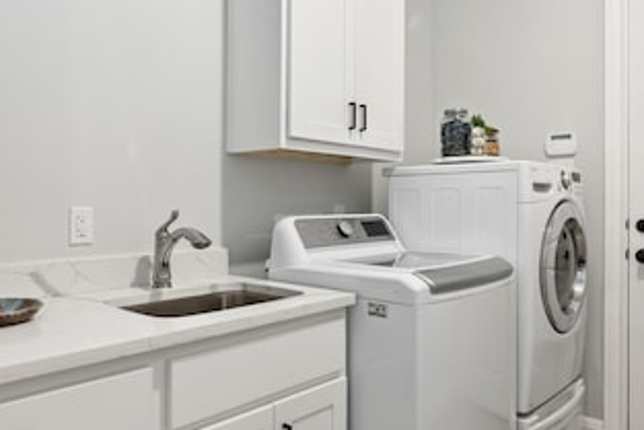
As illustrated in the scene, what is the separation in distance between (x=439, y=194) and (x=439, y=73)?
3.73 ft

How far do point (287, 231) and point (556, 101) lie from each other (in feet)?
5.06

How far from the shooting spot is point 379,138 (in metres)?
2.25

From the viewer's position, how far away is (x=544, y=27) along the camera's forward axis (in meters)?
2.66

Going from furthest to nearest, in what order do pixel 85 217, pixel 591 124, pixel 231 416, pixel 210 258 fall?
pixel 591 124 → pixel 210 258 → pixel 85 217 → pixel 231 416

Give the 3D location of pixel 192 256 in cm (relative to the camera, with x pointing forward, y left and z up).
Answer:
(188, 44, -14)

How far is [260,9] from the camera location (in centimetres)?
190

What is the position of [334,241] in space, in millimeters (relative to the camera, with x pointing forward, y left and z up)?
(2032, -47, -95)

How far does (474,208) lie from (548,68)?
1008 mm

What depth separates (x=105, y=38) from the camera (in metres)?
1.68

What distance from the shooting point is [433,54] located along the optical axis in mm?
3113

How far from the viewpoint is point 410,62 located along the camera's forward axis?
9.62ft

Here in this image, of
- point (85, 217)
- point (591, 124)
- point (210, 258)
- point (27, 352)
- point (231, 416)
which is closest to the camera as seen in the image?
point (27, 352)

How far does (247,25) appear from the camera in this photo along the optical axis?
1.95m

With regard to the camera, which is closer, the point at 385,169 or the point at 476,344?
the point at 476,344

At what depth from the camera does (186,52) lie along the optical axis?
6.20 feet

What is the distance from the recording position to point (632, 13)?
2402 mm

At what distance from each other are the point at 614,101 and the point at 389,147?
105 cm

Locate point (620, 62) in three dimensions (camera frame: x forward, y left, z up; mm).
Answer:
(2426, -1324, 677)

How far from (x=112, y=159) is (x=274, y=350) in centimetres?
80

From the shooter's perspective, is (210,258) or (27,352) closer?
(27,352)

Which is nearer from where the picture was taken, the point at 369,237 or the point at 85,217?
the point at 85,217

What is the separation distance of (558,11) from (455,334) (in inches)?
71.5
